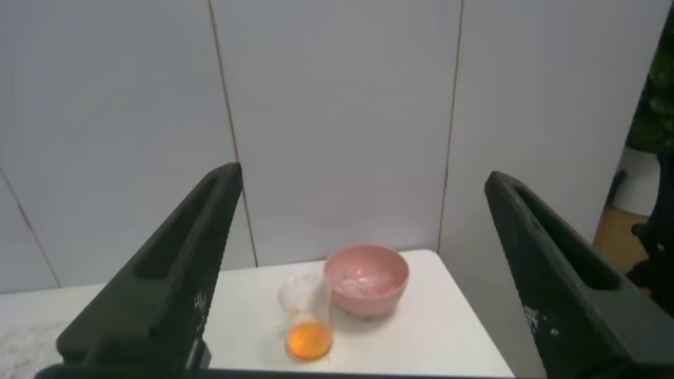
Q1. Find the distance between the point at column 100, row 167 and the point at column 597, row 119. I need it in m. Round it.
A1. About 0.94 metres.

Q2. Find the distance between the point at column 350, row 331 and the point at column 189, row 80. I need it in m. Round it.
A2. About 0.49 metres.

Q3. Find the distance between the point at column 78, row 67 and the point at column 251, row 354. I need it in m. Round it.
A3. About 0.52 metres.

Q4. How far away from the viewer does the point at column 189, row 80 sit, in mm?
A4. About 552 millimetres.

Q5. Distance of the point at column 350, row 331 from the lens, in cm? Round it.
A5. About 56 centimetres.

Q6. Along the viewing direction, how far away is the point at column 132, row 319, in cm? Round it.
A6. About 7 centimetres.

